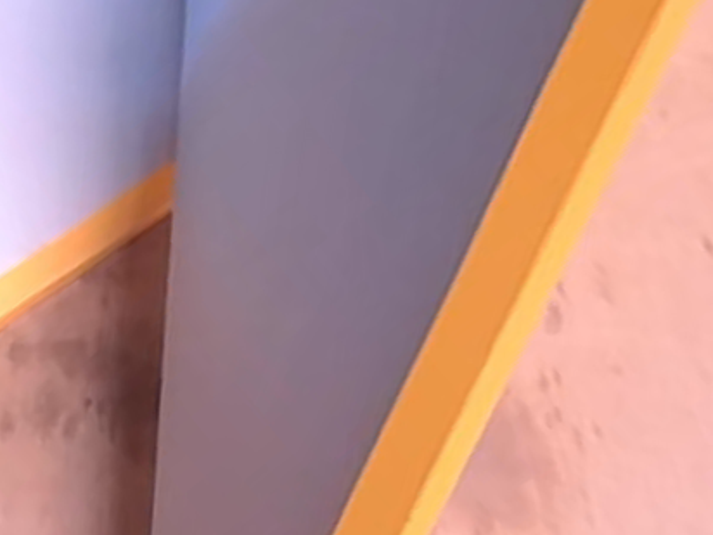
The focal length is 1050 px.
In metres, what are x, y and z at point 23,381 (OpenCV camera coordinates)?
(-0.150, 0.051, 0.452)

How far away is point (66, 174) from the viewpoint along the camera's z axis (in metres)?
0.523

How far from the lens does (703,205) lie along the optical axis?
1.798ft

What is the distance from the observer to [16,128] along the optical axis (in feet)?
1.802

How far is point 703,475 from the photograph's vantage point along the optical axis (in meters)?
0.465

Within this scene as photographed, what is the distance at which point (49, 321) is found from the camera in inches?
18.66

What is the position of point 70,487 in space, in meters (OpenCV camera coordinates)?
(-0.121, 0.093, 0.425)

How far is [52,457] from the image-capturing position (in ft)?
1.416

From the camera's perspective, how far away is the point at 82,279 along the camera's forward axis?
490 millimetres

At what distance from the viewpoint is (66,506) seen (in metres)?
0.420

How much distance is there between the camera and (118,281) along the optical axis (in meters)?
0.491
